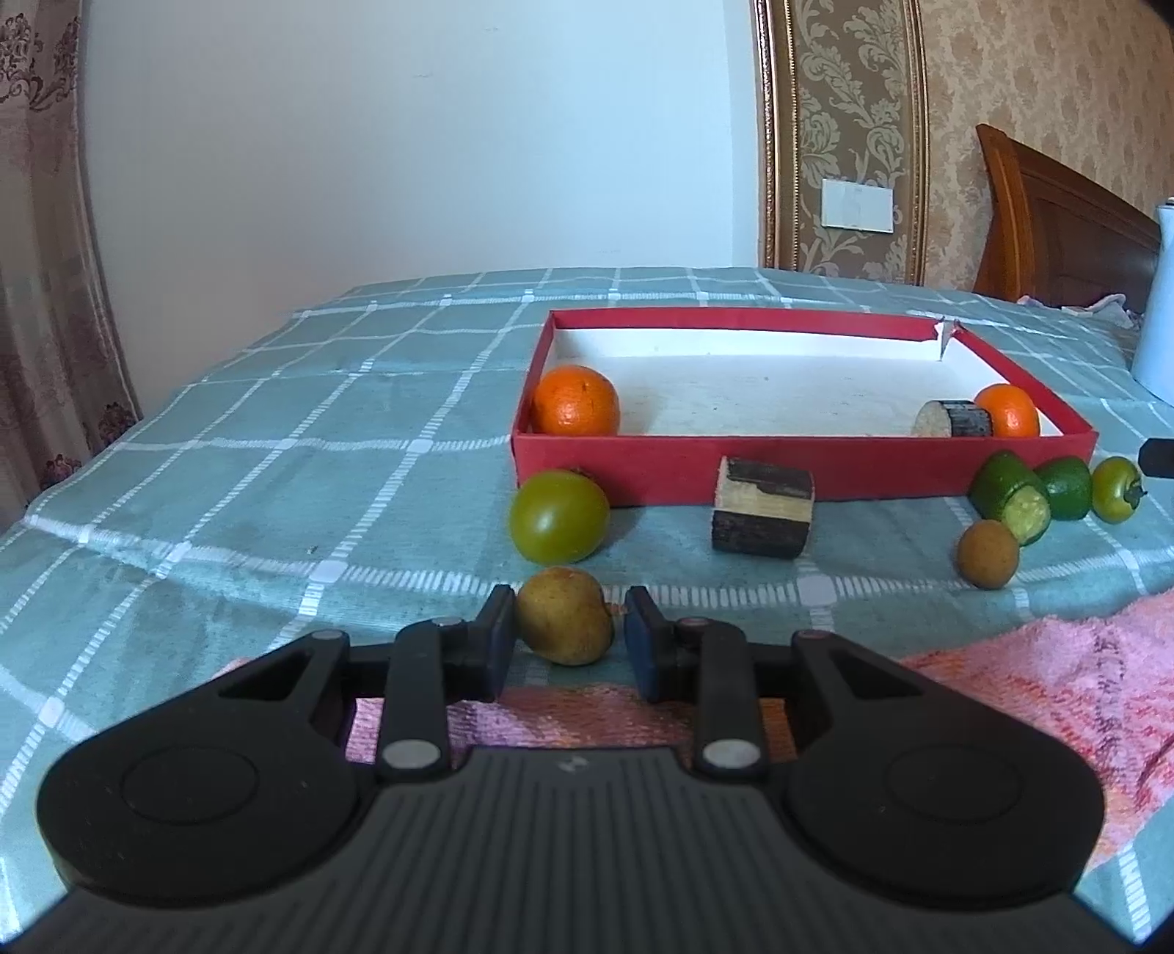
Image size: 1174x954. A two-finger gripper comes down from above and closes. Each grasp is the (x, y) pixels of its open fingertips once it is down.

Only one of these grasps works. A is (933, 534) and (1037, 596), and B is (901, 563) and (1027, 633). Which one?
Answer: A

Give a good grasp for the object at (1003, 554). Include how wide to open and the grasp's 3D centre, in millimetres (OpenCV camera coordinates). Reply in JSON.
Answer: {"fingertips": [[934, 558], [1028, 580]], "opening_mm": 45, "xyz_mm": [155, 40, 162]}

